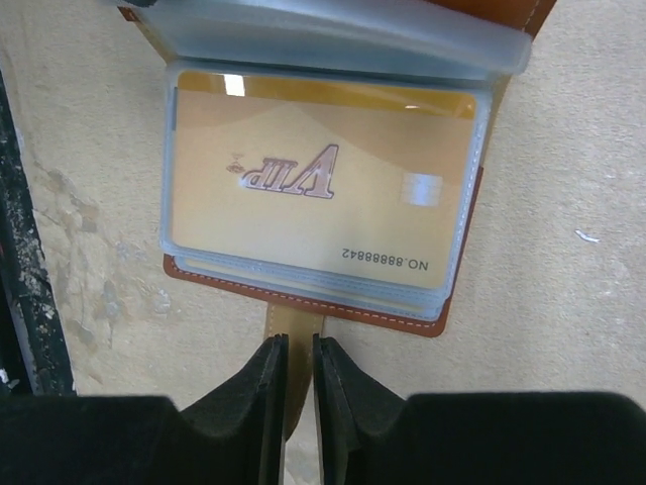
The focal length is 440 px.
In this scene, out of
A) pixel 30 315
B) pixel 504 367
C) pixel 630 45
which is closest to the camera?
pixel 630 45

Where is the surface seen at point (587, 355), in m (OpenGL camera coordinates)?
(0.086, -0.036, -0.143)

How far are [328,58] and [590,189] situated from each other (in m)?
0.086

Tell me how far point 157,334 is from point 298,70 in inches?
4.64

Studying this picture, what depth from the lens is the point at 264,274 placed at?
145mm

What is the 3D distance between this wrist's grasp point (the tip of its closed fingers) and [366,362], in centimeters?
2.8

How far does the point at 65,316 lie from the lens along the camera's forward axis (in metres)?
0.185

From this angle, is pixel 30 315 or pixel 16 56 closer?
pixel 16 56

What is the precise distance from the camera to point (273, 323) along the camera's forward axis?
0.163 metres

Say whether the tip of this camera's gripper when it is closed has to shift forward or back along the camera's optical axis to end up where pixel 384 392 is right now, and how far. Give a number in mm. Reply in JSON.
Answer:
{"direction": "back", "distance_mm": 56}

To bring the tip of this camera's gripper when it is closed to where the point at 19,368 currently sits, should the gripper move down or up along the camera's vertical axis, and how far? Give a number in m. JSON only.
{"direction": "down", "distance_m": 0.022}

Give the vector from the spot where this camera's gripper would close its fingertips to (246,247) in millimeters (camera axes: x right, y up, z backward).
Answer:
(-17, 36, 5)

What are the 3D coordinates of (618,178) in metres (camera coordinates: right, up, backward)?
(0.085, 0.019, -0.129)

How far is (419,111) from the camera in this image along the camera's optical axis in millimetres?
120

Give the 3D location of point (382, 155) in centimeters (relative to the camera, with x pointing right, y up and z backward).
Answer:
(1.6, 2.5, -12.4)

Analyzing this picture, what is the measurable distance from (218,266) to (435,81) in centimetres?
8.9

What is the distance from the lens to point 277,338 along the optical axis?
0.134 m

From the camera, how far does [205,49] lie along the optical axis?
0.406 feet

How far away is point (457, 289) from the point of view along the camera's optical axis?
0.147 meters

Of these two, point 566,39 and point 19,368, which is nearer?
point 566,39

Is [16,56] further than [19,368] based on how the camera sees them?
No

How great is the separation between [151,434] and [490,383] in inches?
5.64

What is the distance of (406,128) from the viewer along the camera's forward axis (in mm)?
122

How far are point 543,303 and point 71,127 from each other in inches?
7.05

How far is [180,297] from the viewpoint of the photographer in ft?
0.558

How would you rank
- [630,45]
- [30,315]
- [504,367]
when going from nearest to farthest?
1. [630,45]
2. [504,367]
3. [30,315]

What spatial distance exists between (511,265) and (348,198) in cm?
5.8
